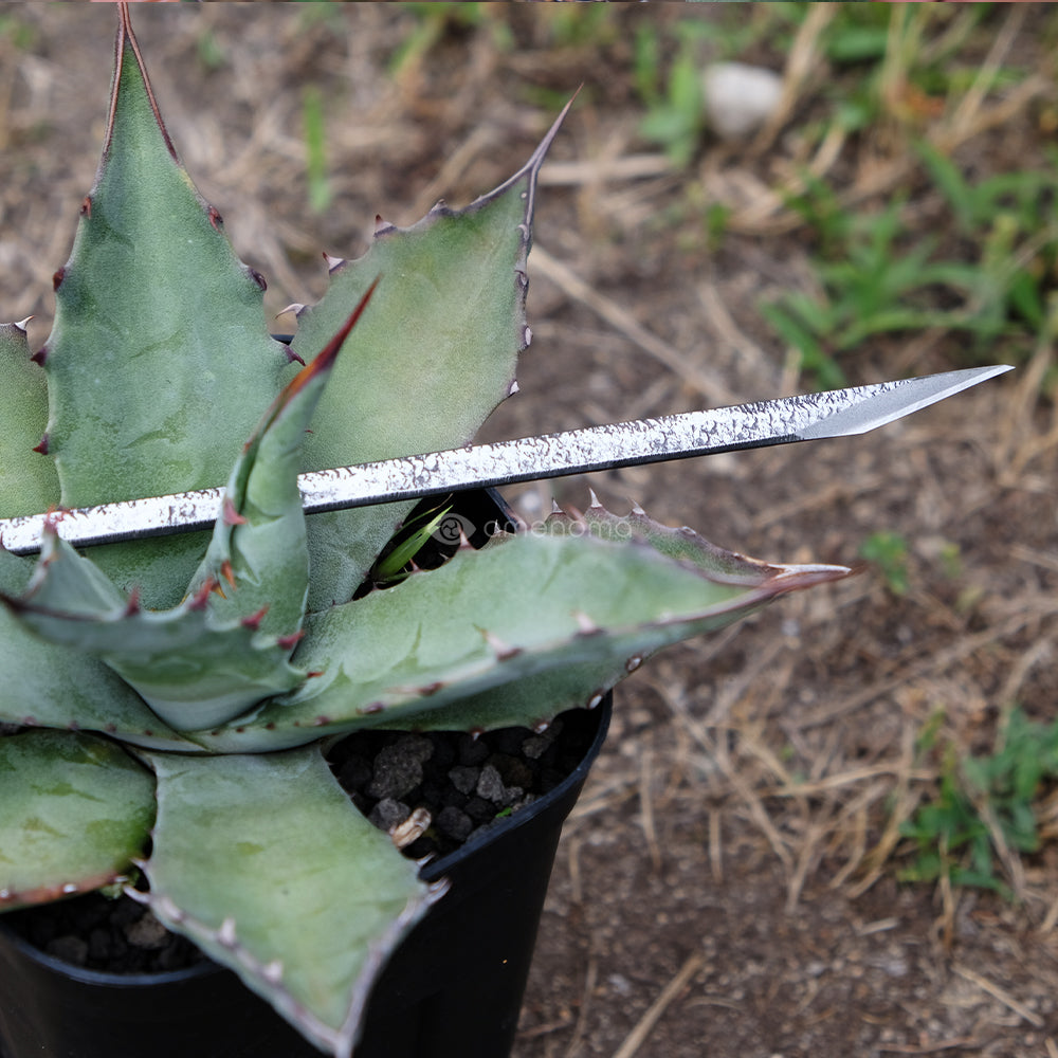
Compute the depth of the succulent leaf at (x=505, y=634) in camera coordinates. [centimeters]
26 cm.

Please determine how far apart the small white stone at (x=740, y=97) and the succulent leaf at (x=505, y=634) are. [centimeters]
Best guess: 34 cm.

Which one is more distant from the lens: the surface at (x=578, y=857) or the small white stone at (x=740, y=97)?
I think the small white stone at (x=740, y=97).

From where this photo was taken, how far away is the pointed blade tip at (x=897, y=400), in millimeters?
I'd say 284 mm.

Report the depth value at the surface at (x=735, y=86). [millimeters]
The depth is 554 mm.

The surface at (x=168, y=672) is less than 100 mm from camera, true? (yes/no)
No.

